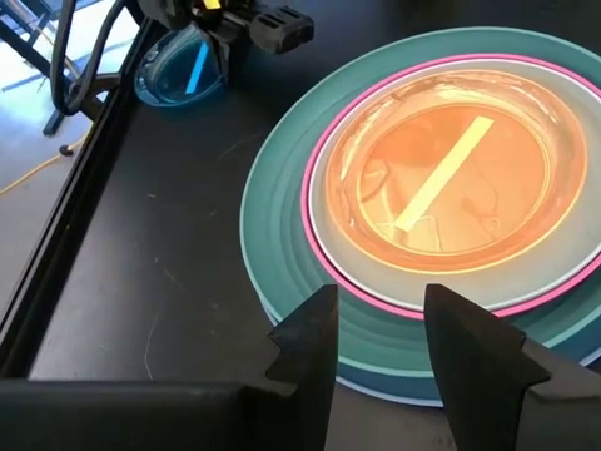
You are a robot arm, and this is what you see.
the point at (212, 321) range from camera ... 30.2 centimeters
sensor-to-point at (433, 219) distance ... 23.4 centimeters
real distance the point at (433, 219) to the point at (212, 321) ... 17.4 centimeters
range delta the point at (249, 132) minus the point at (430, 388) ... 20.8 centimeters
the point at (358, 381) depth estimate ... 21.6 centimeters
